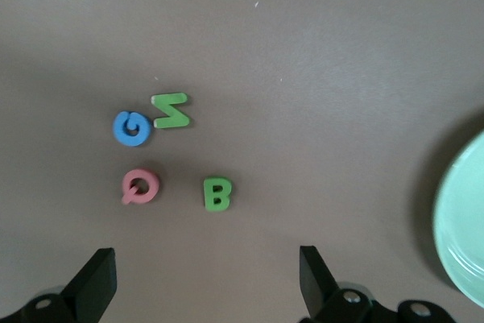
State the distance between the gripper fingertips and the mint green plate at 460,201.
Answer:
0.251 meters.
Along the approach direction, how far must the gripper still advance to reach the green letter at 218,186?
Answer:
0.129 meters.
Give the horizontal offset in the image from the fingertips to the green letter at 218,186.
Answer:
Right by 0.003 meters.
